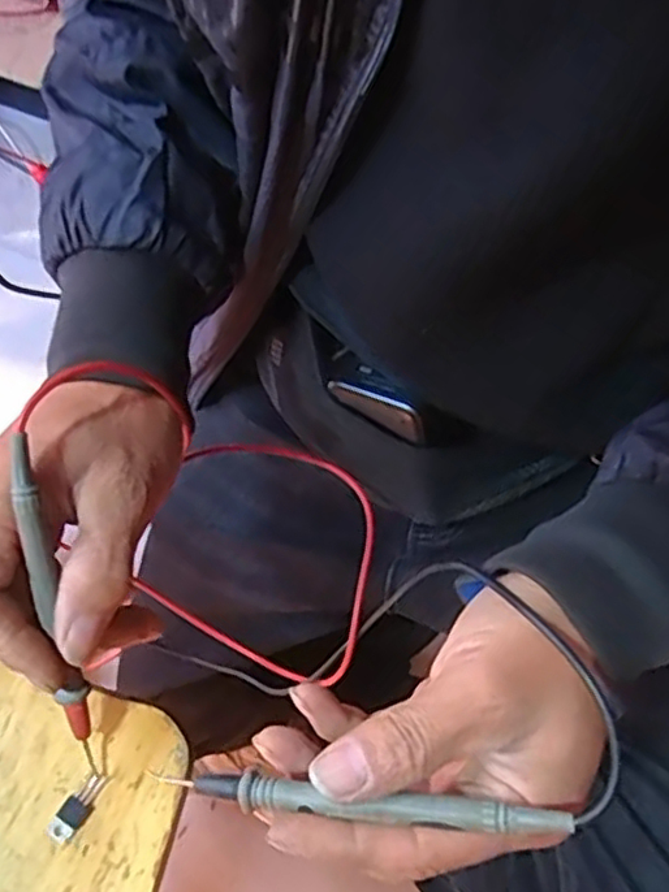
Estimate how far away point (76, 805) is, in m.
0.311
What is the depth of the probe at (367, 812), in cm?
26.1
